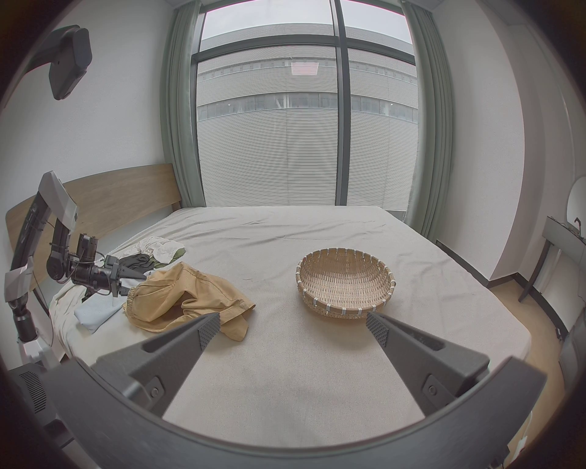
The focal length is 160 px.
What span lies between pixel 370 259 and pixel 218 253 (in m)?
0.61

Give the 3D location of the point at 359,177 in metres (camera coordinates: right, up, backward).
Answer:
(0.602, 0.517, -1.305)

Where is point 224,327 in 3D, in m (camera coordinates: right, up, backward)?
(-0.148, -0.199, -0.295)

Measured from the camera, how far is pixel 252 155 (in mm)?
1359

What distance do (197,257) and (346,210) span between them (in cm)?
108.2

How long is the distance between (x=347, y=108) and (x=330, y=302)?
144.4 cm

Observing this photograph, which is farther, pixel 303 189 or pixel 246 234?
pixel 303 189

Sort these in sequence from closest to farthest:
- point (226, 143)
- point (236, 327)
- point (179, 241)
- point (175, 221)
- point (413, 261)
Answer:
point (236, 327) → point (413, 261) → point (179, 241) → point (175, 221) → point (226, 143)

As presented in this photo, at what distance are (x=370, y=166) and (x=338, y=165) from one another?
29.1 cm

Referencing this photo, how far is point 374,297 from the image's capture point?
1.296 ft

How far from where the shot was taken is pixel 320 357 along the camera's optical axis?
26.9cm

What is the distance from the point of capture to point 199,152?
133.7cm

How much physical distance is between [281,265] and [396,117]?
158.4 cm

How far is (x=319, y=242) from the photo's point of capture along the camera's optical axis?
73.5 cm

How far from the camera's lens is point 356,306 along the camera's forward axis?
388 mm

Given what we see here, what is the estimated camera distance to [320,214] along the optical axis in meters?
1.13

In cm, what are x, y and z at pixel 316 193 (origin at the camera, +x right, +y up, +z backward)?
(22.7, 40.0, -149.6)

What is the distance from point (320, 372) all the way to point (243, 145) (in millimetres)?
1625

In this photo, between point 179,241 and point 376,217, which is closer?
point 179,241

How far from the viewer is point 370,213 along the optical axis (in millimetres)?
1156

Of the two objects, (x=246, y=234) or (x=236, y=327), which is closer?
(x=236, y=327)

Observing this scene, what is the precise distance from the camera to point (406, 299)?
383 millimetres

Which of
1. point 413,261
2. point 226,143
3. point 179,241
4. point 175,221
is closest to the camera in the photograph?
point 413,261
